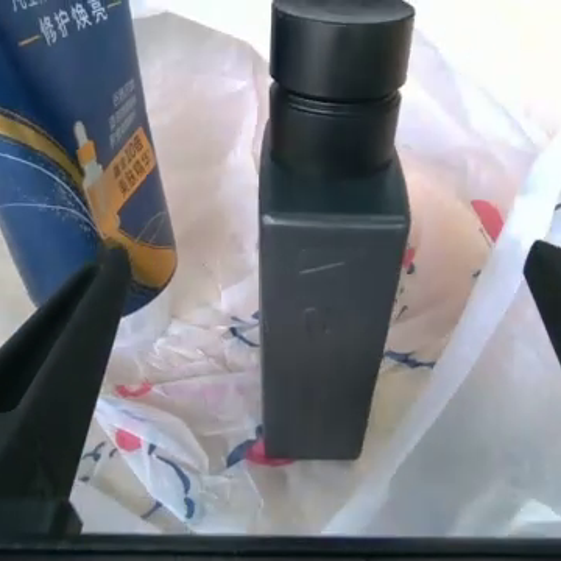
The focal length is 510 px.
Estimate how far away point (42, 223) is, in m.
0.14
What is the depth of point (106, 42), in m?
0.14
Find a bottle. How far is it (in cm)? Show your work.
Position in the image: (332, 186)
Edges: (261, 228), (408, 231)
Size in the image = sqrt((408 - 261)**2 + (231 - 228)**2) = 147 px
Actual size ~ 3.3 cm
Depth = focal length * actual size / size in the image = 510 * 3.3 / 147 = 11.4 cm
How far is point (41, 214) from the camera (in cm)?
14.3
